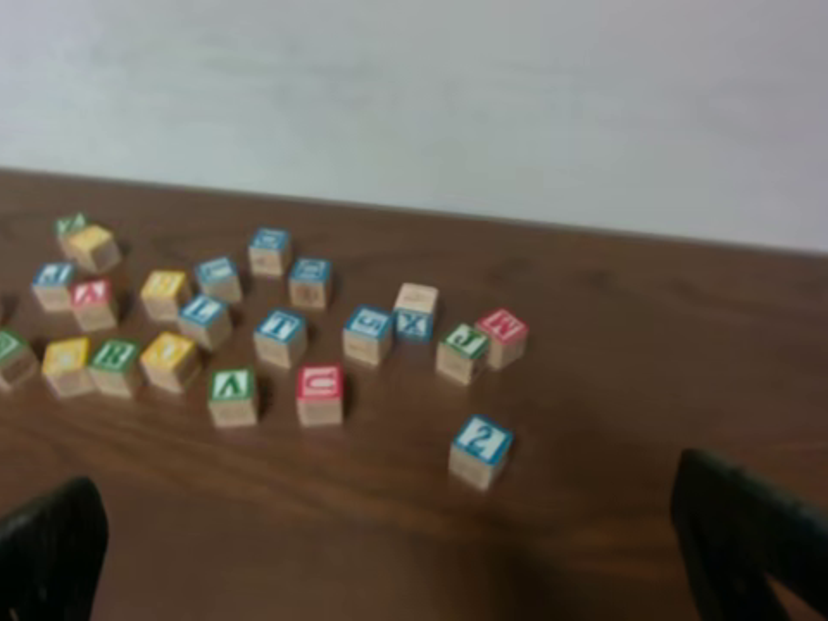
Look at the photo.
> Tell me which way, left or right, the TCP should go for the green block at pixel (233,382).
Left
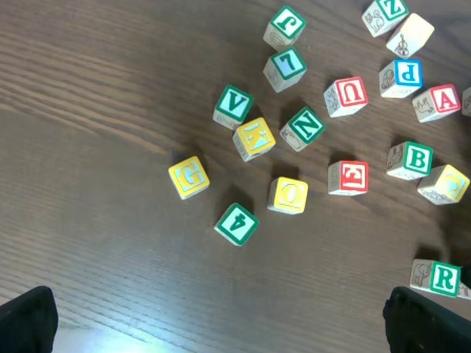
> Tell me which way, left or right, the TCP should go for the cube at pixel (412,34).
Right
